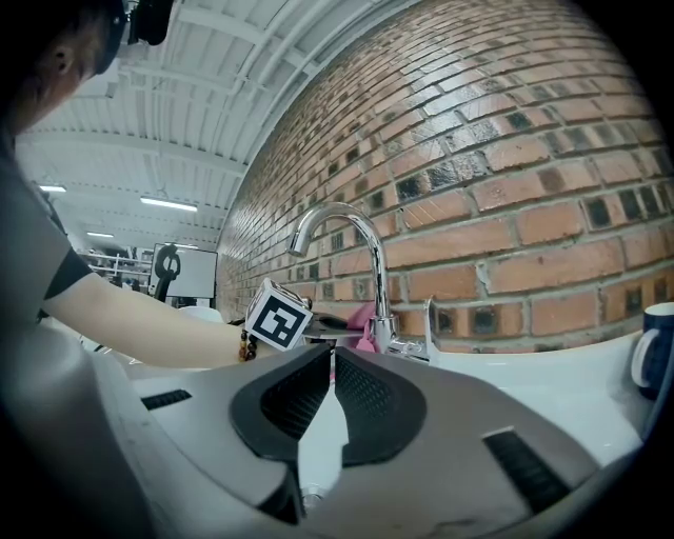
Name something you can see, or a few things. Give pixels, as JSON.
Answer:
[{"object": "ribbed metal ceiling", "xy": [211, 63]}]

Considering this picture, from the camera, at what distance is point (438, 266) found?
0.751 ft

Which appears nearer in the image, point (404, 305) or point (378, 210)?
point (404, 305)

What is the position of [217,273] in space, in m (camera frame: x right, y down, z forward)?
(-2.233, 0.119, 2.672)

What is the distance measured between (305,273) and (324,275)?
0.298ft

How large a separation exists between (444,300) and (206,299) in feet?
11.79

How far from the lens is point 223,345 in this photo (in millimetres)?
179

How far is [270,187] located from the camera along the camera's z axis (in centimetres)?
86.7

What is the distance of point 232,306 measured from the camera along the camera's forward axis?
55.18 inches

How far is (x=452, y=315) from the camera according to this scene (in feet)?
0.67

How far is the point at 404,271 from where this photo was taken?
0.890 ft

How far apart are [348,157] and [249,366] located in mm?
504

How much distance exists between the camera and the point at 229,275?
1.65 meters

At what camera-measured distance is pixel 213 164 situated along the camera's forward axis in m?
1.69

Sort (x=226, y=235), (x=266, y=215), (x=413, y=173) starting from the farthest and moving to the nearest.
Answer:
1. (x=226, y=235)
2. (x=266, y=215)
3. (x=413, y=173)

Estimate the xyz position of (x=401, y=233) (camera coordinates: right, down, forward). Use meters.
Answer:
(0.128, -0.064, 0.281)

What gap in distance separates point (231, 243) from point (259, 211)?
1123mm

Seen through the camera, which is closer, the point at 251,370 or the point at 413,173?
the point at 251,370
